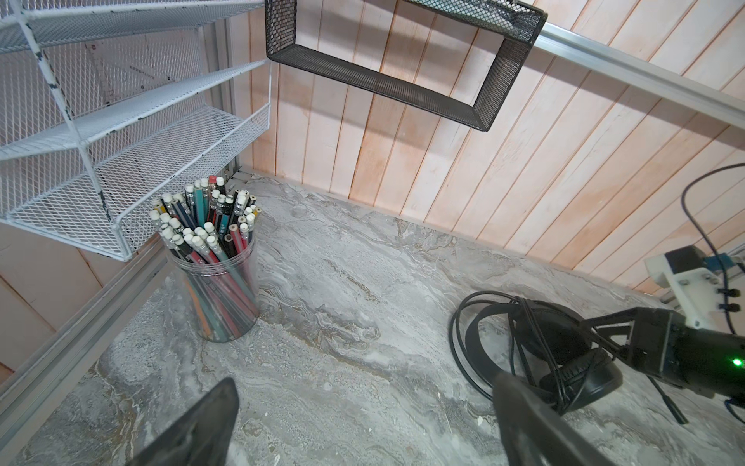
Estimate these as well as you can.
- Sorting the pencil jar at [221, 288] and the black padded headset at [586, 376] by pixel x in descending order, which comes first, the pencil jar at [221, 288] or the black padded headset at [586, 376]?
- the black padded headset
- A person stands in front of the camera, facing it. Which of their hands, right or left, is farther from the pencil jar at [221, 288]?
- left
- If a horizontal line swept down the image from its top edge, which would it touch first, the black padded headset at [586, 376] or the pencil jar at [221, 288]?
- the pencil jar
